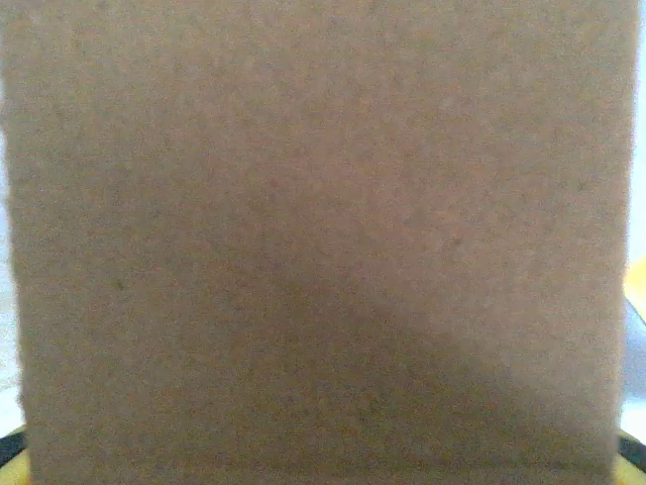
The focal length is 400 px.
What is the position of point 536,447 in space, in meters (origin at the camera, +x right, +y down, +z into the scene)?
(0.030, 0.027, 0.053)

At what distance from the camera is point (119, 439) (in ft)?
0.173

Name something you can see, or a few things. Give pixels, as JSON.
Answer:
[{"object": "cardboard", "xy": [323, 243]}]

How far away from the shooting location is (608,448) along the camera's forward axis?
0.054 meters

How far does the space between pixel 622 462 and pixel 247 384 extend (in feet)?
0.170

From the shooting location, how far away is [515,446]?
0.053 meters

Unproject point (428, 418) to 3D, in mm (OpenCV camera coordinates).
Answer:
(15, 23, 53)

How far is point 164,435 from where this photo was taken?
0.174 feet

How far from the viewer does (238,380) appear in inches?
2.05

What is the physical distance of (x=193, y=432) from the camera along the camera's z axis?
0.053 m

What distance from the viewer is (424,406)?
5.3 cm

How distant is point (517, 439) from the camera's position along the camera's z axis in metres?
0.053
